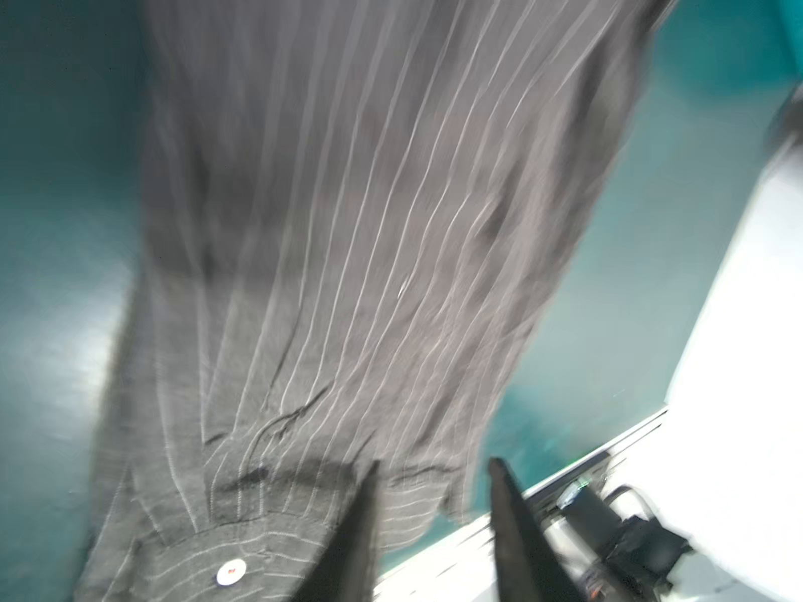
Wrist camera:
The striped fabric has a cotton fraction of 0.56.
how much do i slide the jaws over and up or down so they're lined up on the white button at (231, 572)
Give it in metres. Use signs: + is right and up.
Answer:
[-0.098, -0.096]
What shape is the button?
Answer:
The button is round.
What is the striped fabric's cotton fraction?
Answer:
0.56
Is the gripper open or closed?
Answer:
The gripper is open.
What forward advance puts the fingertips level with the white button at (231, 572), in metres?
Answer:
0.028
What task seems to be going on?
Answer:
Handling or folding a garment
Relative to the TCP, is the shirt at (357, 235) off to the right? (Y/N)
Answer:
N.
